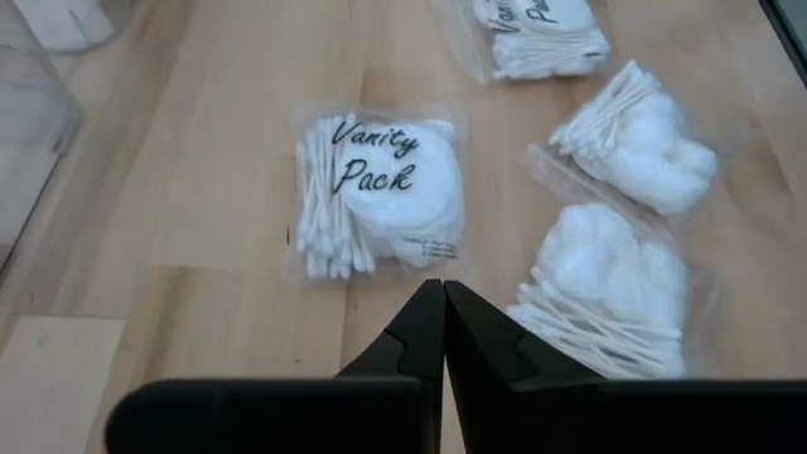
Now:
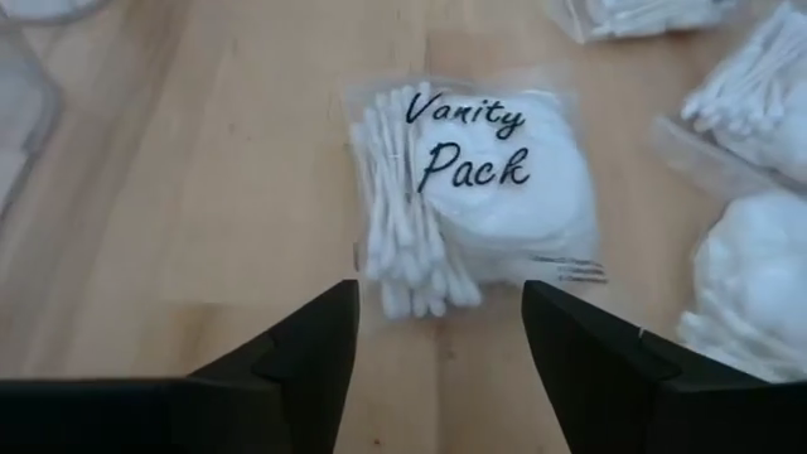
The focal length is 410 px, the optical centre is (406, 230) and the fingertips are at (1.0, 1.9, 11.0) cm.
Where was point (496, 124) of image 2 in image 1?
[396, 146]
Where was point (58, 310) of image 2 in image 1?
[78, 269]
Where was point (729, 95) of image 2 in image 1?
[581, 130]
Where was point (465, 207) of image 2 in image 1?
[365, 204]
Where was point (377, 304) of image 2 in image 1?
[303, 268]
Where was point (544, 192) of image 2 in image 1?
[421, 195]
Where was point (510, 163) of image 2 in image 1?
[399, 174]
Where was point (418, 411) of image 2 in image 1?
[327, 342]
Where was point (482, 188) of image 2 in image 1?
[377, 191]
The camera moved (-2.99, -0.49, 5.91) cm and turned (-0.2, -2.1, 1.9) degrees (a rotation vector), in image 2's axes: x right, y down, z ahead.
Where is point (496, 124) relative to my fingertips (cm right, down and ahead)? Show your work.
Same point in image 1: (396, 146)
Lens distortion: small
Without the rotation = (396, 146) rotated by (0.2, 2.1, -1.9) degrees = (408, 145)
Disparity in x = 408 - 496 = -88 px
Pixels from centre = 408 - 406 = 2 px
Depth = (focal length * move right - pixels from centre * move ahead) / disparity = (410 * (-2.99) - 2 * 5.91) / (-88) = (-1225.9 - 11.82) / (-88) = -1237.72 / (-88) = 14.1 cm
Right of the camera = (x - centre x) * depth / focal length = (496 - 406) * 14.1 / 410 = 3.1 cm
Down from the camera = (y - centre y) * depth / focal length = (124 - 230) * 14.1 / 410 = -3.6 cm
Offset = (right, down, depth) - fingertips = (3.1, -3.6, 14.1) - (1.0, 1.9, 11.0) = (2.1, -5.5, 3.1) cm
Is that point where the fingertips would close? no
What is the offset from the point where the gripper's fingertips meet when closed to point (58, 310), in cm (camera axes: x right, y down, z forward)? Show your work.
Same point in image 1: (78, 269)
Lens distortion: small
Without the rotation = (78, 269) rotated by (0.2, 2.1, -1.9) degrees = (103, 277)
Disparity in x = 103 - 58 = 45 px
Pixels from centre = 103 - 406 = -303 px
Depth = (focal length * move right - pixels from centre * move ahead) / disparity = (410 * (-2.99) - (-303) * 5.91) / 45 = (-1225.9 - (-1790.73)) / 45 = 564.83 / 45 = 12.6 cm
Right of the camera ≈ -10.9 cm
Down from the camera ≈ 2.5 cm
Offset = (right, down, depth) - fingertips = (-10.9, 2.5, 12.6) - (1.0, 1.9, 11.0) = (-11.9, 0.6, 1.6) cm
Is that point where the fingertips would close? no
